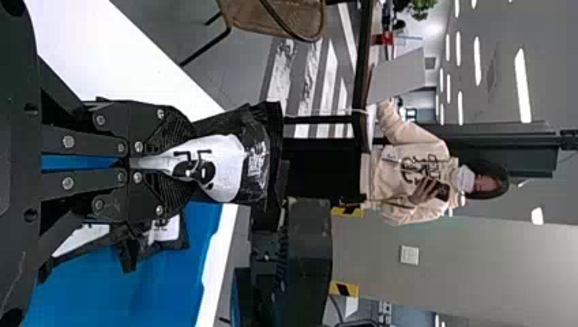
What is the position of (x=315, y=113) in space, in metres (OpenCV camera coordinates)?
(0.344, -0.640, 3.881)

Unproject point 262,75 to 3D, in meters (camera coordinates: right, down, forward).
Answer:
(-0.227, -0.734, 2.490)

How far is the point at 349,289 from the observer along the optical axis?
7.807 ft

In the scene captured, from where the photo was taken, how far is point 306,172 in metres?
1.931

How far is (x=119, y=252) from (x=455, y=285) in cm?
234.8

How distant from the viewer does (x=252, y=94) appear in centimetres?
233.3

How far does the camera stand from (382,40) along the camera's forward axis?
64.51 inches

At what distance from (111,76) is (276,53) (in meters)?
2.502

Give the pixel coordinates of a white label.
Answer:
[255,160]

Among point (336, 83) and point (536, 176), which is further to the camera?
point (336, 83)

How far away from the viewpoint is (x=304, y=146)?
1965 millimetres

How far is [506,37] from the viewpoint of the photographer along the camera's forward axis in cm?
478.8

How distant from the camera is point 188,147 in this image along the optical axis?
164 millimetres

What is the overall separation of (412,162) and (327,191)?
526mm

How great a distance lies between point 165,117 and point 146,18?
1504mm

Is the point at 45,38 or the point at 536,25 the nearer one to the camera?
the point at 45,38

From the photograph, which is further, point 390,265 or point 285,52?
point 285,52

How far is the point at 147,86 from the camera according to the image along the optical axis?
45.4 centimetres
